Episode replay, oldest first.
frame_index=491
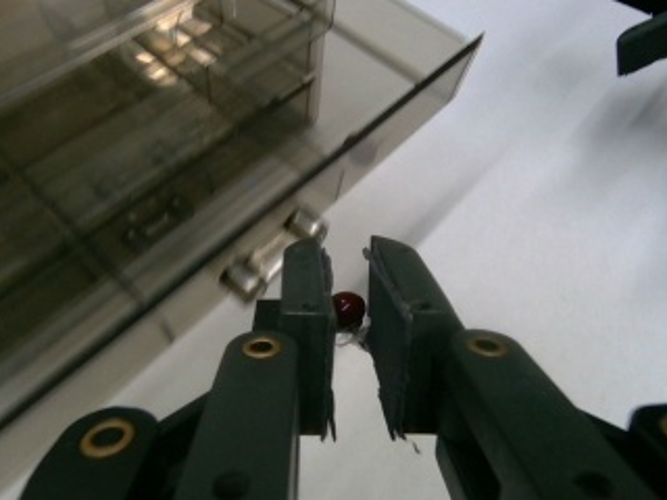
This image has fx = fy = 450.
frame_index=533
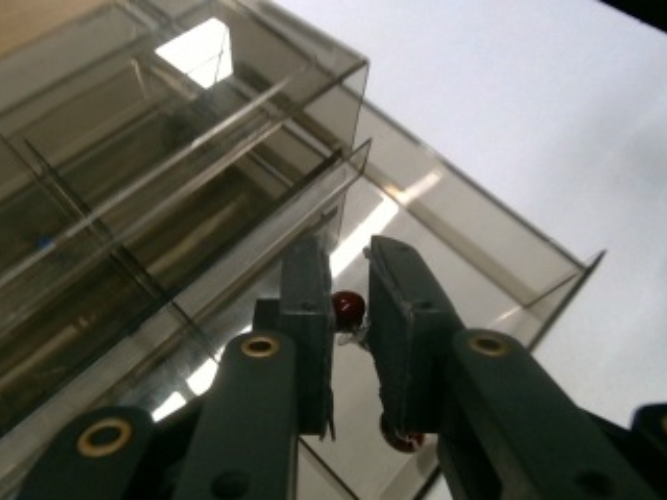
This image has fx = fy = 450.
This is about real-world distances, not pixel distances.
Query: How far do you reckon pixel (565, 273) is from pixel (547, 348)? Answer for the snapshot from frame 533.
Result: 4.1cm
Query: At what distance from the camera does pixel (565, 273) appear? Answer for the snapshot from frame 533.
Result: 22.0cm
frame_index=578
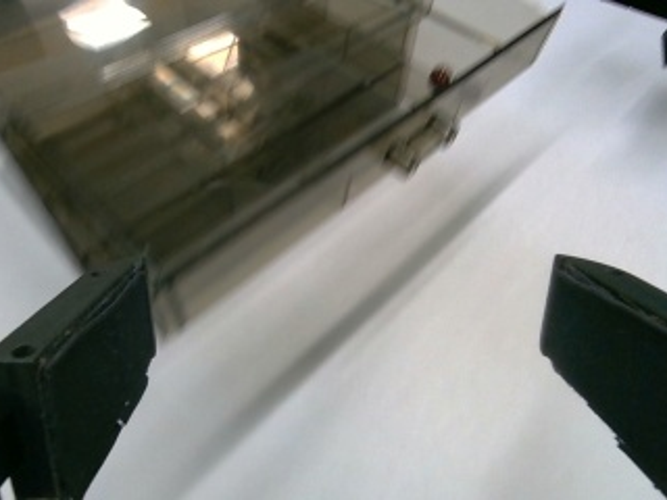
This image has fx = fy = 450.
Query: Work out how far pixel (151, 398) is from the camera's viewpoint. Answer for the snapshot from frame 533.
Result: 17.2cm
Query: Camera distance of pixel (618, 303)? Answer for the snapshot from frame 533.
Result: 21.5cm
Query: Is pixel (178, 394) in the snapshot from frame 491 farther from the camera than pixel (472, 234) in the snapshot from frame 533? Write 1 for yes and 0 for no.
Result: 0
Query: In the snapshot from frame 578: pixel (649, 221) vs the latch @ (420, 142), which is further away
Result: Pixel (649, 221)
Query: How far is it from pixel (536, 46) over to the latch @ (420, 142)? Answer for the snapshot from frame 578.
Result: 10.4cm
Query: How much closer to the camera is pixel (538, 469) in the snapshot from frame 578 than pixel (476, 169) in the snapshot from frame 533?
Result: 6.0cm
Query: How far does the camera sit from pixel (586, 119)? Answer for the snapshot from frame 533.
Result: 27.3cm
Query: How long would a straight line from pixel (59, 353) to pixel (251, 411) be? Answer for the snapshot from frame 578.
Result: 14.1cm
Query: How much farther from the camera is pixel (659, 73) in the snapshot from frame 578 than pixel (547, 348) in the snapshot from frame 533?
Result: 17.4cm
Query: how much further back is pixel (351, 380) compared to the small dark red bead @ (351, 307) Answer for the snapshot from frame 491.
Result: 10.8cm
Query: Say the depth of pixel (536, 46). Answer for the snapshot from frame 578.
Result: 22.8cm
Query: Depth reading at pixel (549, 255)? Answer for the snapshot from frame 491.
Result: 24.1cm
